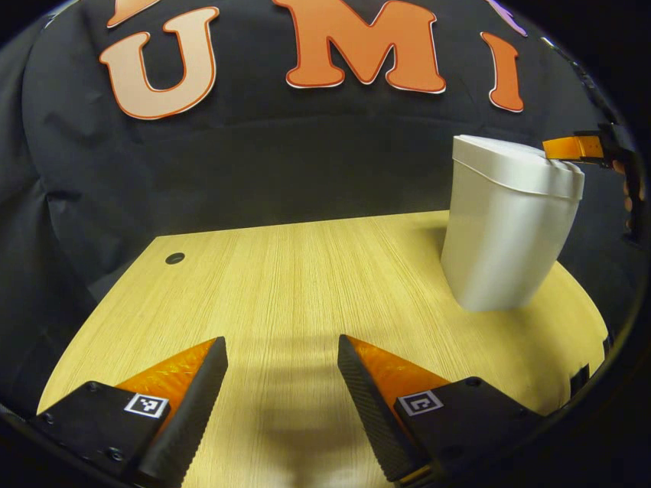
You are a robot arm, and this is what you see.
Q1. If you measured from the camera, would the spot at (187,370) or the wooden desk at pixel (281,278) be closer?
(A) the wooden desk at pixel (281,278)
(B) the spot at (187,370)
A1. B

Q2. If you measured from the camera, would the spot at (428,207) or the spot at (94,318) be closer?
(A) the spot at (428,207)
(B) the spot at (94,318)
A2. B

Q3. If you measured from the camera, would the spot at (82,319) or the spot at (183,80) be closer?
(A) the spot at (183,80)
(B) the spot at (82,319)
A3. A

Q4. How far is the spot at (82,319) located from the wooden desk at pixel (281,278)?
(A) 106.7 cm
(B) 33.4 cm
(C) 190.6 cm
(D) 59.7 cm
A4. D

